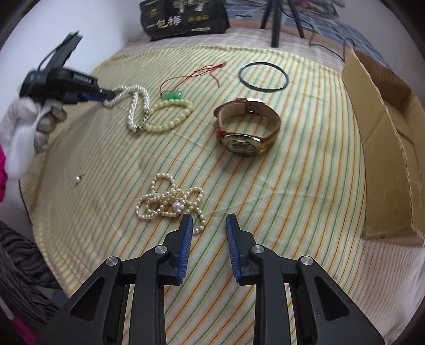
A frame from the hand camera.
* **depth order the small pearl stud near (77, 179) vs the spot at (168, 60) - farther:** the spot at (168, 60)
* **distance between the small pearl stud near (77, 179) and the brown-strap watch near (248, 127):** 22.7 cm
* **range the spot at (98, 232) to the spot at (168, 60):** 30.0 cm
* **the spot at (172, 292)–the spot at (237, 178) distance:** 11.2 cm
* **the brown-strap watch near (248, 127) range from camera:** 15.3 cm
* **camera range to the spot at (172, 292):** 10.8 cm
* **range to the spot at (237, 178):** 13.6 cm
